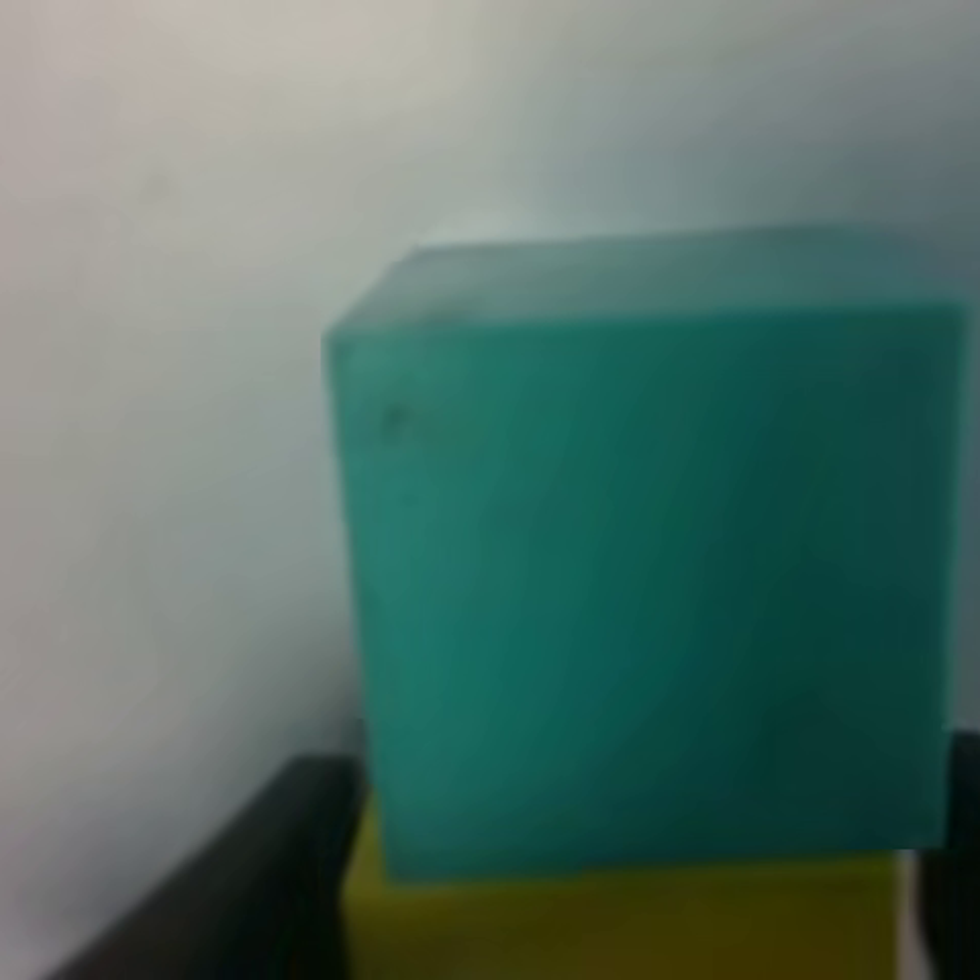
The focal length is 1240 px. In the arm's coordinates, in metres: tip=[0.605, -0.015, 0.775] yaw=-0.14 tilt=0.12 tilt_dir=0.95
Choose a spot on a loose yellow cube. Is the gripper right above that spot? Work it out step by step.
Loose yellow cube: at (621, 932)
Spot straight below the gripper: (612, 801)
Gap right in the image ≈ -0.002 m
Gap up in the image ≈ 0.002 m
Image right, in the arm's axes = (cos(yaw), sin(yaw)) = (cos(-0.14), sin(-0.14)) = (0.990, -0.140)
Image up, in the arm's axes = (-sin(yaw), cos(yaw)) = (0.140, 0.990)
Move = gap right × image right + gap up × image up = -0.002 × (0.990, -0.140) + 0.002 × (0.140, 0.990) = (-0.002, 0.002) m
Target = tip + move = (0.605, -0.015) + (-0.002, 0.002) = (0.603, -0.013) m
Length of the move = √((-0.002)² + 0.002²) = 0.003 m
Lined up (within 0.02 m)? 0.003 < 0.02, so yes
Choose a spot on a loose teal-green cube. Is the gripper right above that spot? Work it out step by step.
Loose teal-green cube: at (644, 591)
Spot straight below the gripper: (612, 801)
Gap right in the image ≈ -0.001 m
Gap up in the image ≈ 0.030 m
Image right, in the arm's axes = (cos(yaw), sin(yaw)) = (cos(-0.14), sin(-0.14)) = (0.990, -0.140)
Image up, in the arm's axes = (-sin(yaw), cos(yaw)) = (0.140, 0.990)
Move = gap right × image right + gap up × image up = -0.001 × (0.990, -0.140) + 0.030 × (0.140, 0.990) = (0.003, 0.030) m
Target = tip + move = (0.605, -0.015) + (0.003, 0.030) = (0.608, 0.015) m
Length of the move = √(0.003² + 0.030²) = 0.030 m
Lined up (within 0.02 m)? 0.030 ≥ 0.02, so no
